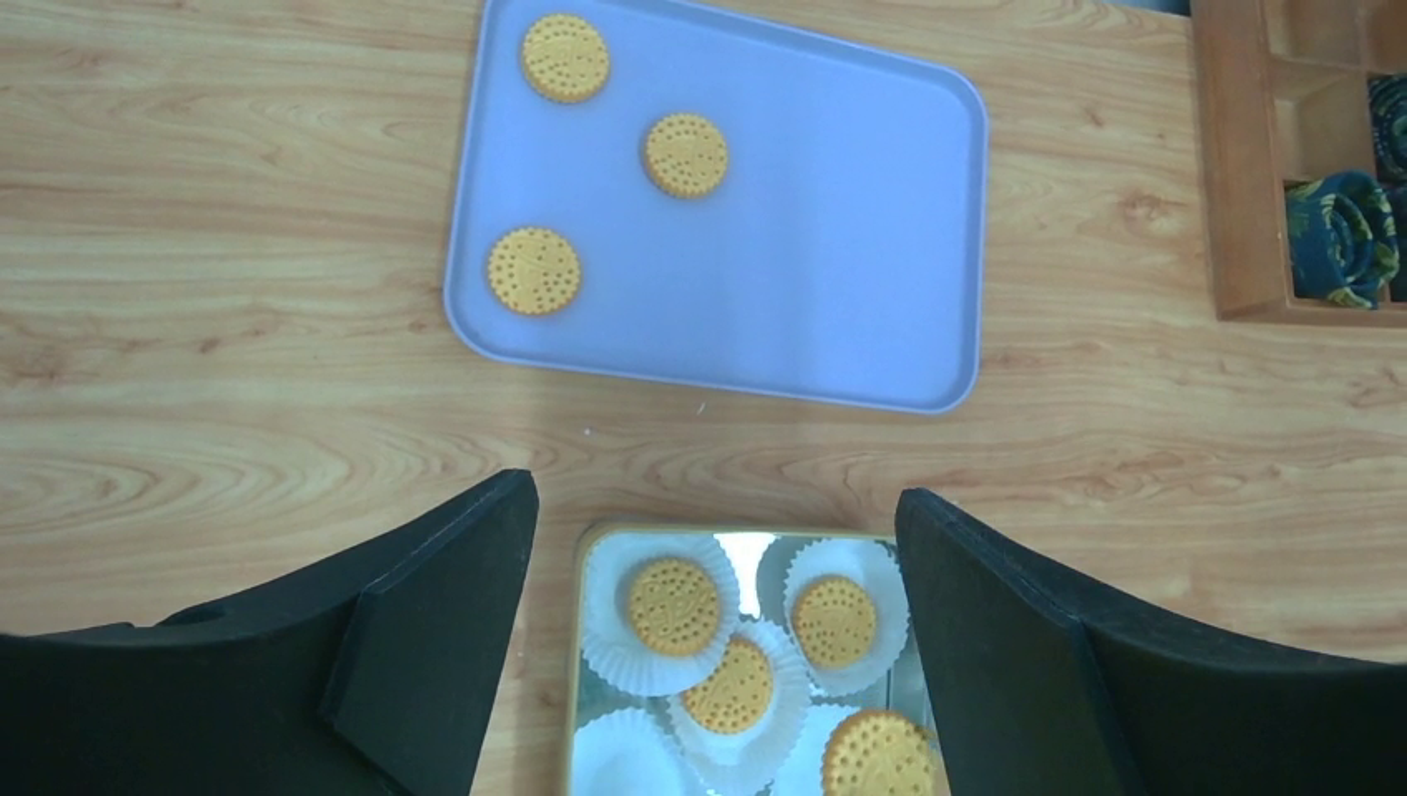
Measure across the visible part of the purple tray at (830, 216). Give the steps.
Actual size ≈ 31.4 cm
Edge pixels: (459, 165), (984, 230)
Size in the image = √((984 − 459)² + (230 − 165)²) = 529 px
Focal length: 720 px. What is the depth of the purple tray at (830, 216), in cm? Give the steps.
Depth = focal length × actual size ÷ size in the image = 720 × 31.4 ÷ 529 = 42.7 cm
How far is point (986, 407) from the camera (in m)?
0.448
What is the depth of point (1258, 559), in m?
0.489
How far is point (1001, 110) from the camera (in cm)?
47.2
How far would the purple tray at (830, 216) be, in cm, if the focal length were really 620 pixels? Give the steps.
Depth = focal length × actual size ÷ size in the image = 620 × 31.4 ÷ 529 = 36.8 cm
